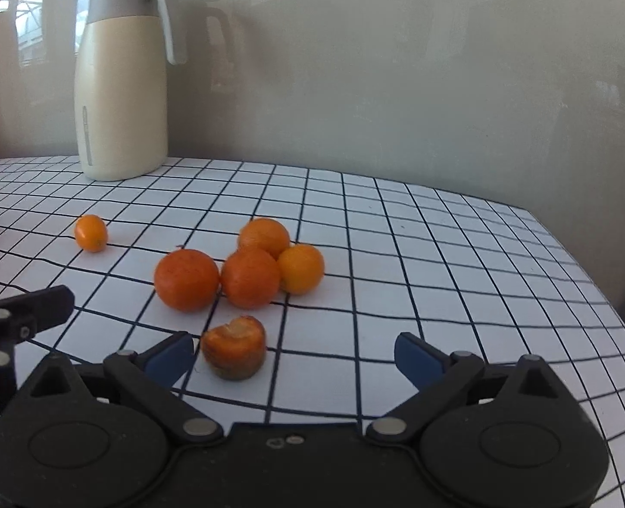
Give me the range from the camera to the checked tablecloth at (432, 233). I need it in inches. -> 13.3
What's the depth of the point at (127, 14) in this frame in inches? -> 10.0
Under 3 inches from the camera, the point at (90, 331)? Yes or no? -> No.
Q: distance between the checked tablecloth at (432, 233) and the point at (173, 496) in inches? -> 13.5
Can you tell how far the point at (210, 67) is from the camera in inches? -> 15.9
